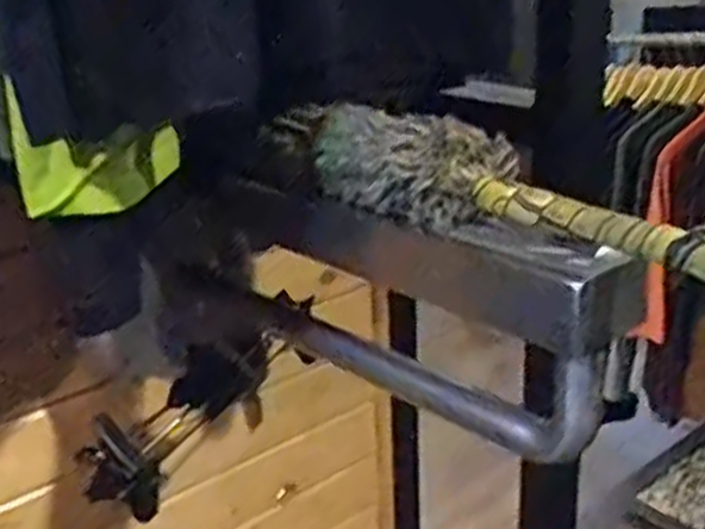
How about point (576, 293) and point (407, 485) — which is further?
point (407, 485)

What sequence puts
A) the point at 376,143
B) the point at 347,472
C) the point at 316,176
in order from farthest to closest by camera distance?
the point at 347,472 → the point at 316,176 → the point at 376,143

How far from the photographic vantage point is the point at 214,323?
74.7 centimetres

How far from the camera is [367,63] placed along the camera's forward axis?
2.024 ft

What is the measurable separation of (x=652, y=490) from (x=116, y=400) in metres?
1.91

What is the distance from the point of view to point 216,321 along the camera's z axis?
29.43 inches

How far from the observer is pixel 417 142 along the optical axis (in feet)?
1.67

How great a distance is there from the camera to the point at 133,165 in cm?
56.6

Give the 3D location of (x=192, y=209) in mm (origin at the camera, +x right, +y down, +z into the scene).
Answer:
(-116, -40, 679)

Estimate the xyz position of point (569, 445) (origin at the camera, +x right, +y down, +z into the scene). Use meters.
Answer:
(0.118, 0.098, 0.503)

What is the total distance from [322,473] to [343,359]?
0.52 metres

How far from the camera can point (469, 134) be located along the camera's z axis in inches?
19.50

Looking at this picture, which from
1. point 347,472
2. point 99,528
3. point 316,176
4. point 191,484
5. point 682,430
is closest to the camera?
point 316,176

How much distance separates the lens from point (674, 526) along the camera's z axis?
7.772ft

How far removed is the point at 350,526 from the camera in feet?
3.74

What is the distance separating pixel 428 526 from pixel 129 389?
4.635 ft

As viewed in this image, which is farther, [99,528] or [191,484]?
[191,484]

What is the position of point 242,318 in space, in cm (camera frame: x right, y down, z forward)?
(-8.8, 4.3, 74.8)

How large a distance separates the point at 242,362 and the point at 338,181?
0.27 metres

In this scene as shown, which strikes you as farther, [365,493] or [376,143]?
[365,493]

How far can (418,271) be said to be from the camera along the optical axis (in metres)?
0.53

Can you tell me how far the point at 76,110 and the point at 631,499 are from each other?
2.18 meters

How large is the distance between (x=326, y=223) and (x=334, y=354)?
3.65 inches
